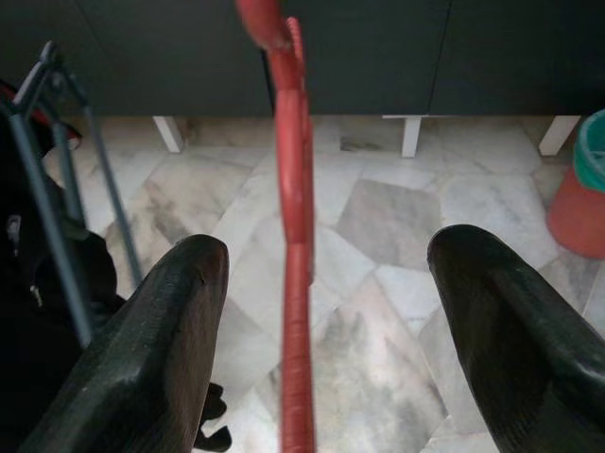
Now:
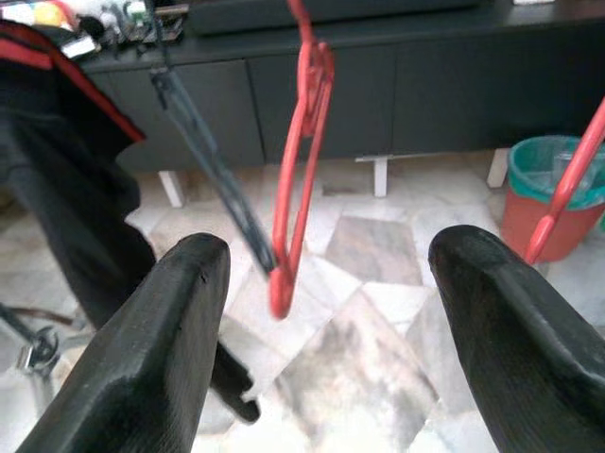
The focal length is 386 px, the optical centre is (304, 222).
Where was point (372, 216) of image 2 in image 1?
[396, 182]
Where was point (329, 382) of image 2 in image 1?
[328, 382]
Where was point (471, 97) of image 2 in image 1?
[545, 48]
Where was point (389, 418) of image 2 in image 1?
[390, 431]
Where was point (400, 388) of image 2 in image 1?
[405, 397]
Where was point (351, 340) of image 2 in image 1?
[357, 335]
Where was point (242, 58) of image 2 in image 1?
out of view
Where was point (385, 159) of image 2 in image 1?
[418, 117]
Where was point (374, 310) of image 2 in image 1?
[386, 302]
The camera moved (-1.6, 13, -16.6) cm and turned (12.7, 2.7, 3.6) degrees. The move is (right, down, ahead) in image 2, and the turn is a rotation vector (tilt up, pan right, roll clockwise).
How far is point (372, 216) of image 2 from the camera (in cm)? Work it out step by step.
Match in image 1: (396, 182)
Lens distortion: small
With the camera's turn undone = (396, 182) rotated by (-12.7, -2.7, -3.6) degrees = (377, 263)
Shift in y = 263 - 216 = 47 px
Pixels from centre = 263 - 222 = 41 px
Depth = (focal length · move down - pixels from centre · move ahead) / shift = (386 · 13 - 41 · (-16.6)) / 47 = (5018 - (-680.6)) / 47 = 5698.6 / 47 = 121.2 cm
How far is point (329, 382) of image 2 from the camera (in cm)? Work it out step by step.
Match in image 1: (328, 382)
Lens distortion: small
With the camera's turn undone = (328, 382) rotated by (-12.7, -2.7, -3.6) degrees = (326, 492)
Shift in y = 492 - 382 = 110 px
Pixels from centre = 492 - 222 = 270 px
Depth = (focal length · move down - pixels from centre · move ahead) / shift = (386 · 13 - 270 · (-16.6)) / 110 = (5018 - (-4482)) / 110 = 9500 / 110 = 86.4 cm
